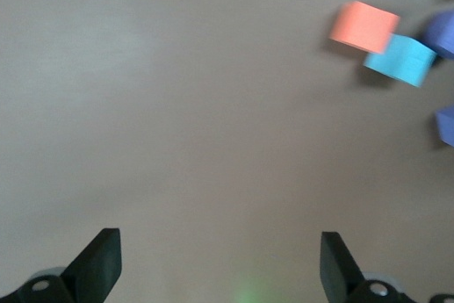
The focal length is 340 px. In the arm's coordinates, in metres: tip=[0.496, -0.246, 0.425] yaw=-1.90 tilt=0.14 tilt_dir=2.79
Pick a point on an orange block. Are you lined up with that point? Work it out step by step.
Orange block: at (363, 26)
Going straight down, the gripper lands at: (236, 99)
Offset right in the image ~ 0.192 m
Offset up in the image ~ 0.114 m
Image right, in the arm's axes = (cos(yaw), sin(yaw)) = (cos(-1.90), sin(-1.90)) = (-0.323, -0.946)
Image up, in the arm's axes = (-sin(yaw), cos(yaw)) = (0.946, -0.323)
Move = offset right * image right + offset up * image up = 0.192 * (-0.323, -0.946) + 0.114 * (0.946, -0.323) = (0.046, -0.218) m
Goal = tip + move = (0.496, -0.246) + (0.046, -0.218) = (0.542, -0.464) m
Length of the move = sqrt(0.046**2 + (-0.218)**2) = 0.223 m
Lined up (within 0.02 m)? 0.223 >= 0.02, so no
